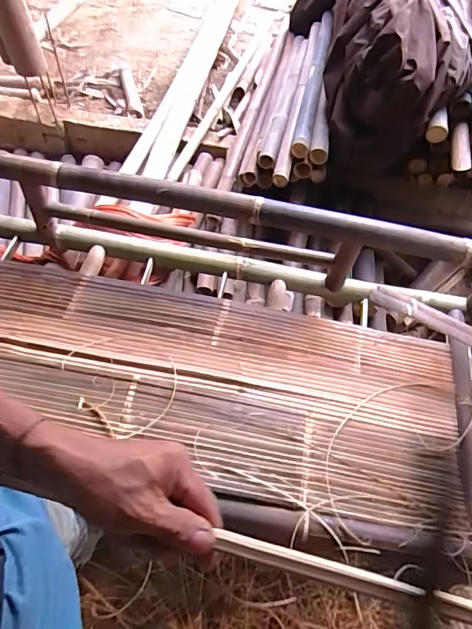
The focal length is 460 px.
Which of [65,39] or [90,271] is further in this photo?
[65,39]

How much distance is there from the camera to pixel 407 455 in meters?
1.05

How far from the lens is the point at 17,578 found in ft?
1.35

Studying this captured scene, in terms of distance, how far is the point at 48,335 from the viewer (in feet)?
3.77

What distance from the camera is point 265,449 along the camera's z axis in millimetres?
1037

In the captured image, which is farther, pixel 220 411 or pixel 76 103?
pixel 76 103

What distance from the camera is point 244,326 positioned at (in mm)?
1196

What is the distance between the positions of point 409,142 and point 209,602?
1.39 m

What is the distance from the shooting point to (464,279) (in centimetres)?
169.3

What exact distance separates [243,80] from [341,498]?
174.1 cm

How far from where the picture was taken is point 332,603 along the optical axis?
1.15 m

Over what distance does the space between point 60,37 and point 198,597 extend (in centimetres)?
231.6

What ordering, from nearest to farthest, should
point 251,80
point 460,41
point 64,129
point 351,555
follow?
point 351,555, point 460,41, point 64,129, point 251,80

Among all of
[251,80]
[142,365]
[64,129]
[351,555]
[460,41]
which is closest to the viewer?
[351,555]

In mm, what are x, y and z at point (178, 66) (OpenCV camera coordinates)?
(-257, -1126, 1990)

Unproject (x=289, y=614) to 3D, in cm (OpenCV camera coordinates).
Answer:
(12.8, 70.5, 113.6)

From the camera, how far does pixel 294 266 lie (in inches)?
50.91

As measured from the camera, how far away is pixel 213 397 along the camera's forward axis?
3.559 ft

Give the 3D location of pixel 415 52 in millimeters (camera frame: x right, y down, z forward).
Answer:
(528, -768, 1254)

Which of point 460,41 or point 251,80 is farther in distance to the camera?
point 251,80

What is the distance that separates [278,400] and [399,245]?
0.48 meters

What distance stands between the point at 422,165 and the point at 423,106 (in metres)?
0.25

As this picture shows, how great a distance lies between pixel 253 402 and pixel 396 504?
0.37 m
